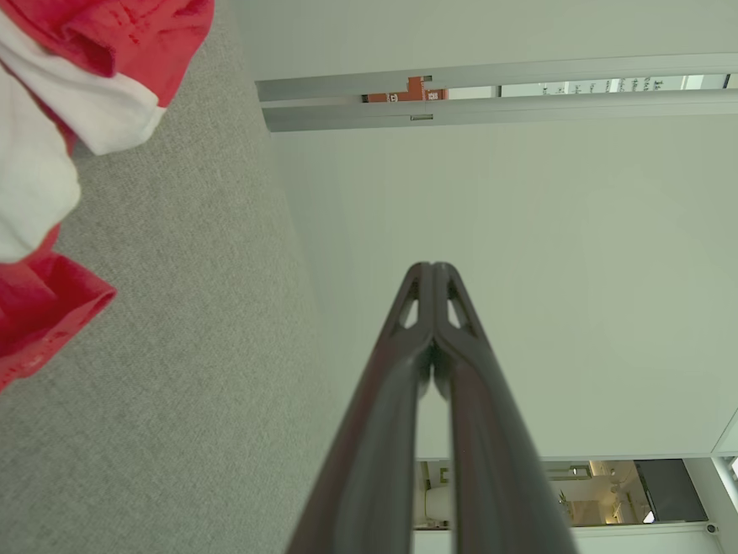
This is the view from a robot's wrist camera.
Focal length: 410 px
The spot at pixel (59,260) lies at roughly 0.15 m from the camera.
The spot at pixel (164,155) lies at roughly 0.22 m from the camera.
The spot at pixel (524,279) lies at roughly 0.76 m from the camera.
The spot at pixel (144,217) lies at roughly 0.21 m from the camera.
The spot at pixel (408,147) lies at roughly 0.65 m from the camera.
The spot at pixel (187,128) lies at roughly 0.24 m from the camera.
